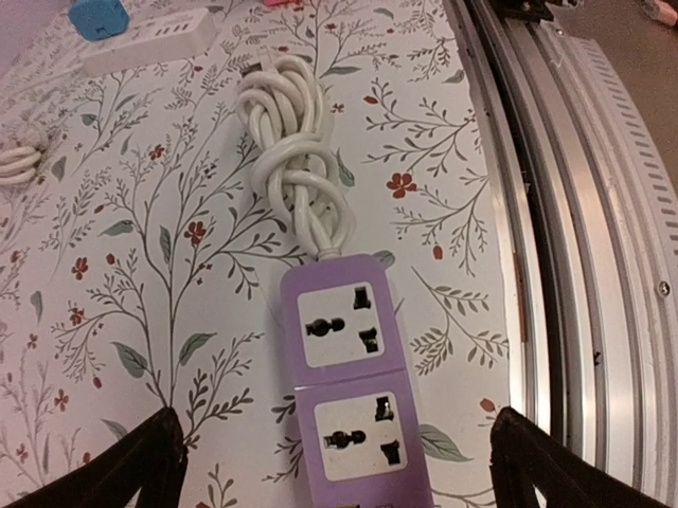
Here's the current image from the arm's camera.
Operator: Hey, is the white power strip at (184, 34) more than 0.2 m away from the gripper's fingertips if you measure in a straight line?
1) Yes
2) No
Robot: 1
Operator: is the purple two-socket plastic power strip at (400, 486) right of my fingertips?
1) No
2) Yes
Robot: 2
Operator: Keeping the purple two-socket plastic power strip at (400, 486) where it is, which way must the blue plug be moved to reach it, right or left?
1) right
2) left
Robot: 1
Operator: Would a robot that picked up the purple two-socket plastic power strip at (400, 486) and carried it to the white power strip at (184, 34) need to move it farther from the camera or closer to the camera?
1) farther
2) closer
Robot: 1
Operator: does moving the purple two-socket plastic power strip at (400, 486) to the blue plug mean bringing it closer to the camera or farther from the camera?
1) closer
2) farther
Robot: 2
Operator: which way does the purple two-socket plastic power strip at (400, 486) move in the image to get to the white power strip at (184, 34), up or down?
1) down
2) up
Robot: 2
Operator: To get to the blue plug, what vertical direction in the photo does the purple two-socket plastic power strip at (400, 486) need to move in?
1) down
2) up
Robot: 2
